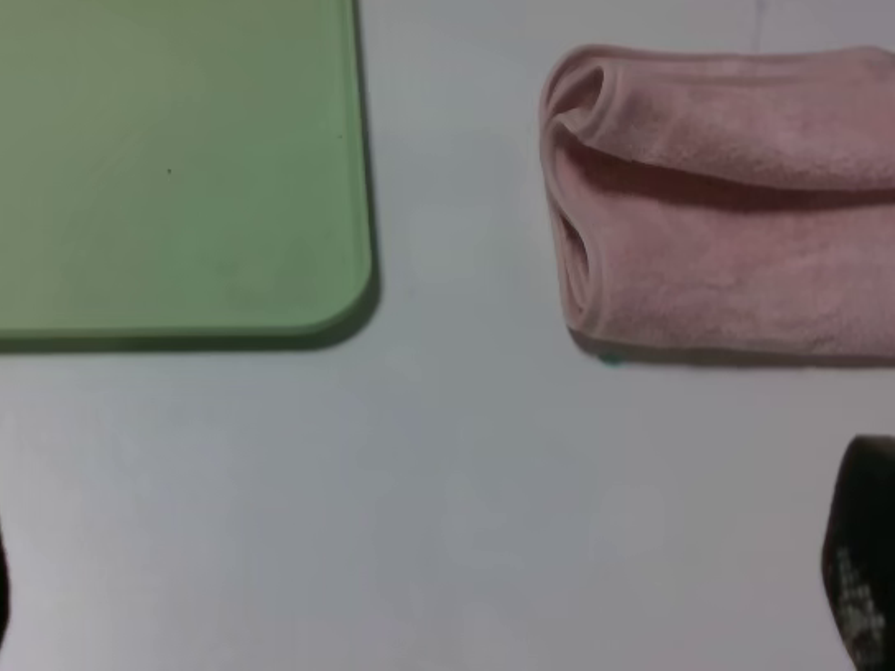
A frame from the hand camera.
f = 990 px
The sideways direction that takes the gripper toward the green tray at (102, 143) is left.
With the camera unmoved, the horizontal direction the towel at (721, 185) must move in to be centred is left.
